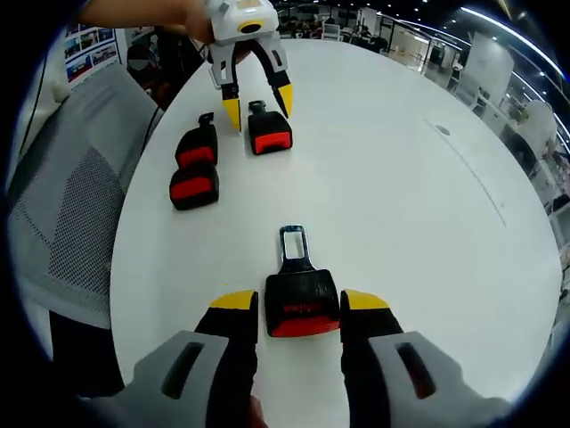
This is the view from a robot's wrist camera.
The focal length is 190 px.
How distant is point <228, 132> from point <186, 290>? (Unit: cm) 23.6
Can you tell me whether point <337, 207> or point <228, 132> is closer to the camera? point <337, 207>
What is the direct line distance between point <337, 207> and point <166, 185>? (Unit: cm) 21.3
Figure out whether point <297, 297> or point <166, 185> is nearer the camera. point <297, 297>
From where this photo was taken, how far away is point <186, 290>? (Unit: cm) 14.0
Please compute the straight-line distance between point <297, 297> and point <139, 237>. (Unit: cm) 18.6
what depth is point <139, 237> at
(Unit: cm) 16.5
